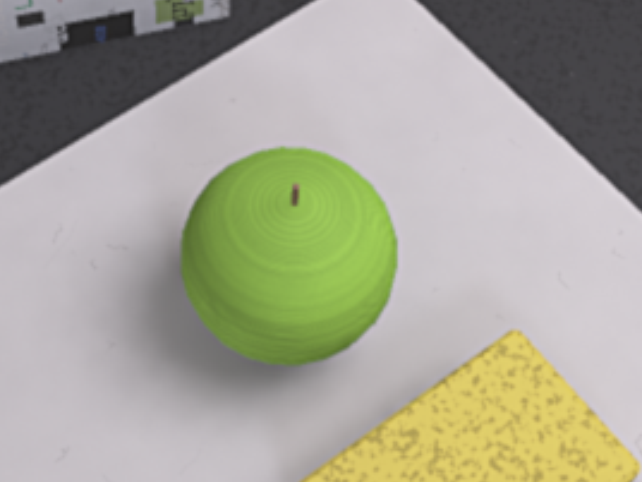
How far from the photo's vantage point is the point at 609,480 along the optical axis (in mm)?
438

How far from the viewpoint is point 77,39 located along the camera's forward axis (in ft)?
1.795

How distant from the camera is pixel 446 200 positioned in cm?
52.5

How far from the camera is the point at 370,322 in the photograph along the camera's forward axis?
1.501ft
